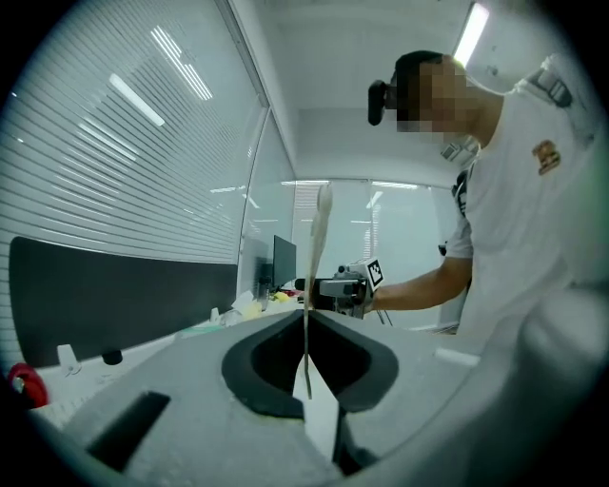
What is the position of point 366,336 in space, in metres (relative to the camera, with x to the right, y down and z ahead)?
(0.031, 0.048, 0.062)

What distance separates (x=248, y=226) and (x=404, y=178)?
2.592 meters

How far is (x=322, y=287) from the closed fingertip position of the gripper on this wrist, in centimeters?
15.0

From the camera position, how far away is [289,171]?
187.3 cm

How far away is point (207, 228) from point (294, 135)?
7.143ft

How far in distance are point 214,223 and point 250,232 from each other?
340mm

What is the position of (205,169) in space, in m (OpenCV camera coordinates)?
(-0.427, -0.306, 0.508)

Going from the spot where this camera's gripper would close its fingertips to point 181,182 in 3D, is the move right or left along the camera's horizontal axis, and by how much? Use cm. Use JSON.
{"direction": "left", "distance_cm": 45.3}

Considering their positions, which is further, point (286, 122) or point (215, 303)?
point (286, 122)

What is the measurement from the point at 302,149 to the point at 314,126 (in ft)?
2.057

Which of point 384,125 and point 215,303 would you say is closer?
point 215,303

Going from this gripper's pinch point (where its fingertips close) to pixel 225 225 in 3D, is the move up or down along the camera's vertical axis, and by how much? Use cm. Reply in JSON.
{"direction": "up", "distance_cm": 13.1}

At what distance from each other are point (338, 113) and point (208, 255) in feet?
11.039

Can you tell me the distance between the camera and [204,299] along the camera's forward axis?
48.1cm

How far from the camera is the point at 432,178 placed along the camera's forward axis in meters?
2.026

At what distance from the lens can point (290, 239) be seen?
204.9 centimetres

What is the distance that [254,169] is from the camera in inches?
36.11

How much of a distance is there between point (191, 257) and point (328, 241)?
5.741 ft

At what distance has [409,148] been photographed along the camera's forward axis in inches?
83.81

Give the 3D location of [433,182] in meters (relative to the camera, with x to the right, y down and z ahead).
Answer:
(2.381, -1.090, 2.017)

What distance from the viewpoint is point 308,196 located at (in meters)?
2.178

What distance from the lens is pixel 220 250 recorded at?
63.7cm

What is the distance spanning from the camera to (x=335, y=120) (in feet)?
7.518

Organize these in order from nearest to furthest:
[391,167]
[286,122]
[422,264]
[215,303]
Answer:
[215,303] < [286,122] < [422,264] < [391,167]

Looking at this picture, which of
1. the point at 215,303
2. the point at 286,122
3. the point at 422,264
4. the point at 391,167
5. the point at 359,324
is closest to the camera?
the point at 359,324

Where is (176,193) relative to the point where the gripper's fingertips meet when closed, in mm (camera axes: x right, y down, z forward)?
(-455, -220, 281)

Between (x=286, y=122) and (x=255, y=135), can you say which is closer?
(x=255, y=135)
